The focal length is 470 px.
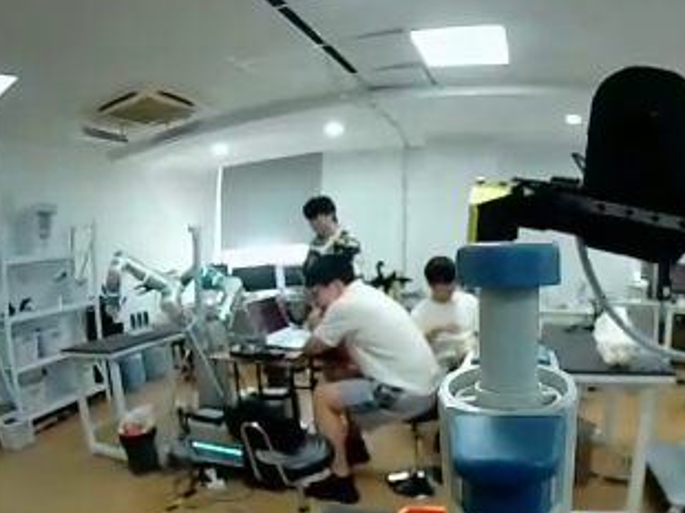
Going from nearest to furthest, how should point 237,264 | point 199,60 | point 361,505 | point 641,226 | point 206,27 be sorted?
point 641,226 < point 361,505 < point 206,27 < point 199,60 < point 237,264

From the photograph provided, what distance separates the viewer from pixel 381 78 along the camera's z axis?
3690mm

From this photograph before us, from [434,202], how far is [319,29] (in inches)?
118.37

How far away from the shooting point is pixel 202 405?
2.88 metres

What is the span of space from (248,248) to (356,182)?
1.75 m

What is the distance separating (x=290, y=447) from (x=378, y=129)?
157.33 inches

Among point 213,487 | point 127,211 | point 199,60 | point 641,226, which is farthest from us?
point 127,211

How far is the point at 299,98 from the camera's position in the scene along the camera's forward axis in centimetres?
413.1

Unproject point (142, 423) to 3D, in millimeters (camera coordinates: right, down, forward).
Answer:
(-1323, 925, 2642)

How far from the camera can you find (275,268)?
19.867ft

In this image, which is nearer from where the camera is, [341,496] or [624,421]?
[341,496]

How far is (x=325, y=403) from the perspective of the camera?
2442mm

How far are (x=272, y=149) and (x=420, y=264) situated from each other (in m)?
2.29

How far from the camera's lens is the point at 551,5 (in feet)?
7.28

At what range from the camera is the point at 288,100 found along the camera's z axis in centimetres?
418.0

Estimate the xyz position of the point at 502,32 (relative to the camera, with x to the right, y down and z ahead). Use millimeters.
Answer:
(855, -1433, 2574)

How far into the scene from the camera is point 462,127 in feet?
15.27

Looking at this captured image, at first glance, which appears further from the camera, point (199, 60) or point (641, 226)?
point (199, 60)

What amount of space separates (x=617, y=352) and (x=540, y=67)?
96.83 inches

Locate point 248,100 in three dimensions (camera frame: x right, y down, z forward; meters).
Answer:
(-0.932, -1.417, 4.101)

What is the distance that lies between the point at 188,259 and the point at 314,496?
4.55 meters

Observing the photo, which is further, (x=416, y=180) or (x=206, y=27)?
(x=416, y=180)

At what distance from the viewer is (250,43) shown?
114.72 inches
